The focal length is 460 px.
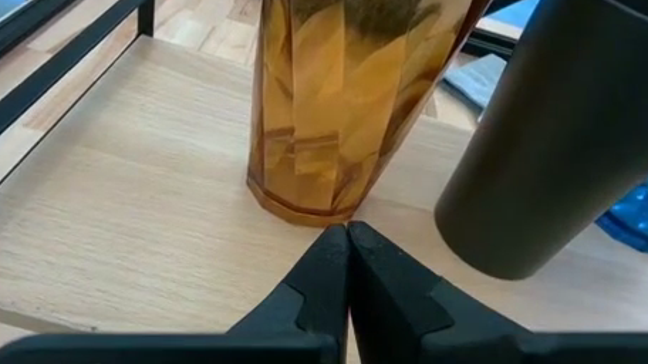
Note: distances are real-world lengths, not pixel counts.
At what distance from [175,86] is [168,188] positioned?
0.083 meters

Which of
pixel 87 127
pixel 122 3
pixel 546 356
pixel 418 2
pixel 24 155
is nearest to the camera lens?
pixel 546 356

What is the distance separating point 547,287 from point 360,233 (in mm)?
178

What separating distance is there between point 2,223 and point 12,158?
0.037 m

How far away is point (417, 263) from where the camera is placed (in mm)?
83

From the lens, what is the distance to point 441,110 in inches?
24.32

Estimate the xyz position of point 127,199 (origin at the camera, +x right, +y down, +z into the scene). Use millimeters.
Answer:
(-89, 8, 204)

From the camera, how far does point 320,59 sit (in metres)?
0.158

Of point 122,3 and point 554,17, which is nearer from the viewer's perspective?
point 554,17

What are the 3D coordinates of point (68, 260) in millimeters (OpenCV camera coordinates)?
(-100, 31, 176)

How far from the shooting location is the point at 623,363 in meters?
0.037

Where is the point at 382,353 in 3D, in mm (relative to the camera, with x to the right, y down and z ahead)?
(10, 28, 78)

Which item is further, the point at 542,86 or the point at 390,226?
the point at 390,226

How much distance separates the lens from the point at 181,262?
7.48 inches

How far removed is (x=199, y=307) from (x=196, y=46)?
0.464 meters

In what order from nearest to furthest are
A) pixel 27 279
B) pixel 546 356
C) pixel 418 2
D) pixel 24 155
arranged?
1. pixel 546 356
2. pixel 418 2
3. pixel 27 279
4. pixel 24 155

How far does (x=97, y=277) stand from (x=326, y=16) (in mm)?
130

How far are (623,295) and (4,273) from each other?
28.9 cm

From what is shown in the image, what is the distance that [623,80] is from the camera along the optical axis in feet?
0.485

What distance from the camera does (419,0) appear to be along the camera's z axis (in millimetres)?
141

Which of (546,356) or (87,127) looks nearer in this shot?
(546,356)

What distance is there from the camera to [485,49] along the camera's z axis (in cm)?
77.4

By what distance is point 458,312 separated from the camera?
6.6cm
